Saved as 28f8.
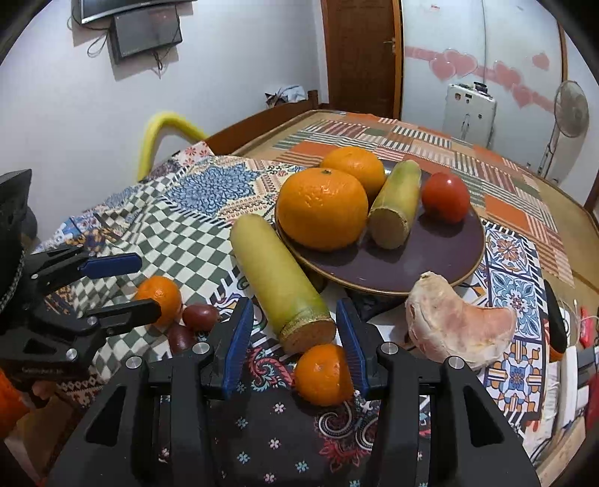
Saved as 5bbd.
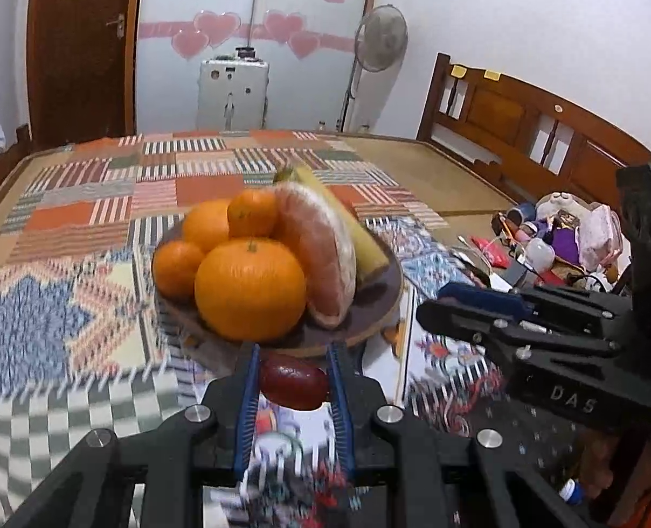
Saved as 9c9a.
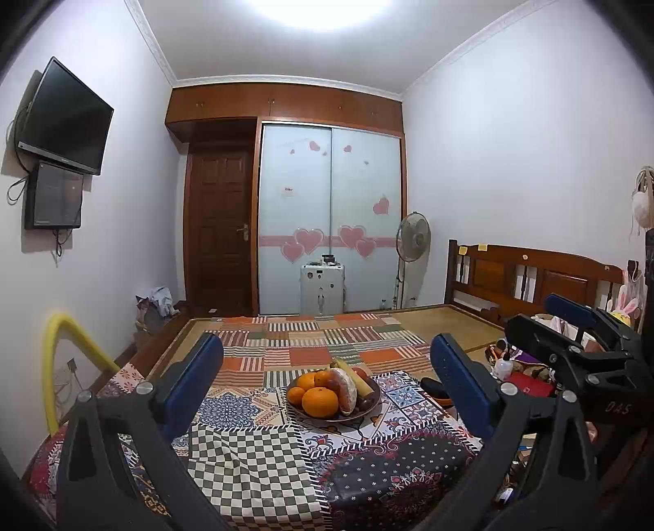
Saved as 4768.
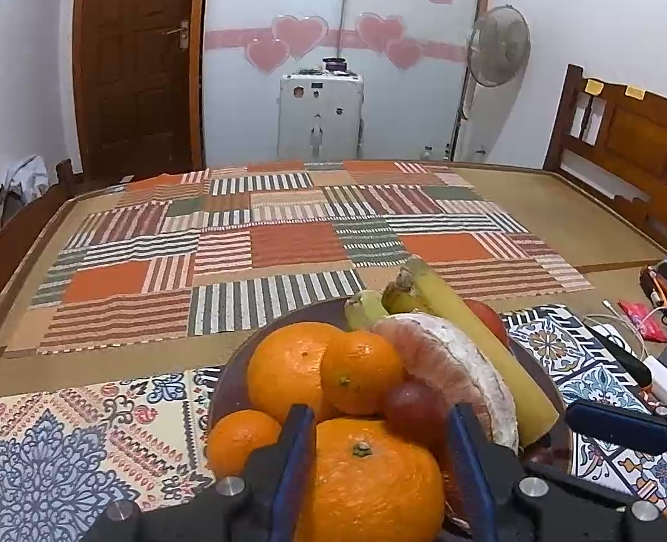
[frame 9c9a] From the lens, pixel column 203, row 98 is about 1920 millimetres away.
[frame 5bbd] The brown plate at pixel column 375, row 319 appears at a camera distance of 221 millimetres.
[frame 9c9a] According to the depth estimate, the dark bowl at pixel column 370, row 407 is 421 millimetres from the camera.
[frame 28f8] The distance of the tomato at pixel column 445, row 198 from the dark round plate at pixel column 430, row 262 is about 59 millimetres.
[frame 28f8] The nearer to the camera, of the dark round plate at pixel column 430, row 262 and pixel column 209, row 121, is the dark round plate at pixel column 430, row 262.
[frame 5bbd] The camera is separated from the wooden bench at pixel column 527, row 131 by 1124 millimetres.
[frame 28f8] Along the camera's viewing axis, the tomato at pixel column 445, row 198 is 164 millimetres out.
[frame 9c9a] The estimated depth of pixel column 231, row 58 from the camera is 1615 millimetres.
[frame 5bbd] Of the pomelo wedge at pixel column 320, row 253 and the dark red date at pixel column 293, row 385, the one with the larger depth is the pomelo wedge.
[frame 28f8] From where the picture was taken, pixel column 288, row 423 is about 101 millimetres away.
